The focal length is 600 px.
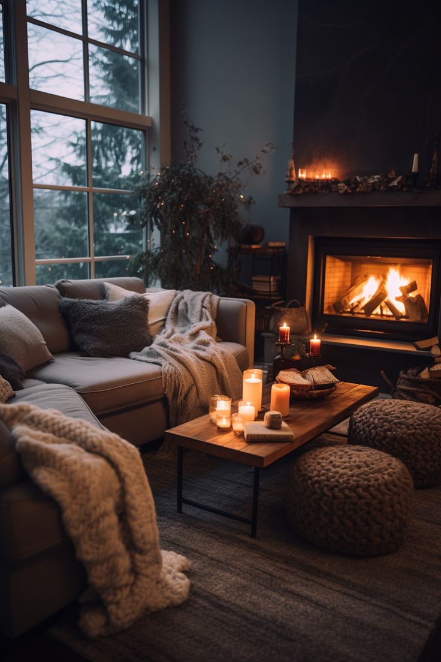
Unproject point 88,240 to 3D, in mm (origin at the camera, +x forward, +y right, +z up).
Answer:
(4590, -1014, 700)

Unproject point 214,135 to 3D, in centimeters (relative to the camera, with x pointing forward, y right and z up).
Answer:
(498, -5, 163)

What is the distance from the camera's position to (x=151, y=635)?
1.64 metres

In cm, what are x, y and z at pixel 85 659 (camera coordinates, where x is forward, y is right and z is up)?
(156, -35, -86)

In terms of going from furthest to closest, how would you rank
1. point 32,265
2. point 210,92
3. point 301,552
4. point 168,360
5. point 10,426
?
1. point 210,92
2. point 32,265
3. point 168,360
4. point 301,552
5. point 10,426

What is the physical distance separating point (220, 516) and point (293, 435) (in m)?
0.46

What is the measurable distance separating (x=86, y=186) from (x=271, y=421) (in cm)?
297

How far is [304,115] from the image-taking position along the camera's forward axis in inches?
169

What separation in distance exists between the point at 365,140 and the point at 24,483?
3.37m

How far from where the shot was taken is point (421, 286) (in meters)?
4.23

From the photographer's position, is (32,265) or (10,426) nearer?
(10,426)

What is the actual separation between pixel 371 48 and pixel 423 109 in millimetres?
562

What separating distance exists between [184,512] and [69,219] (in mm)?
2774

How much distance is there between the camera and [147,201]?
4457mm

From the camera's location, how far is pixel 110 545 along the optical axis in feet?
5.26

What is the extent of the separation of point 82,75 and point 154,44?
0.86 meters

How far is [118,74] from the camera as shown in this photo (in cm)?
477

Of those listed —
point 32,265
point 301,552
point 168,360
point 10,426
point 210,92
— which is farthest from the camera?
point 210,92

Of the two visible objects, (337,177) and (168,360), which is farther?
(337,177)

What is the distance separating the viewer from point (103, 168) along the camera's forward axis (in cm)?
467

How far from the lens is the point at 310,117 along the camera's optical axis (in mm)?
4254

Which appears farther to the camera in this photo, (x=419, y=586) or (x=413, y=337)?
(x=413, y=337)

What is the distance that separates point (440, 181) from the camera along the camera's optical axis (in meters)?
3.81
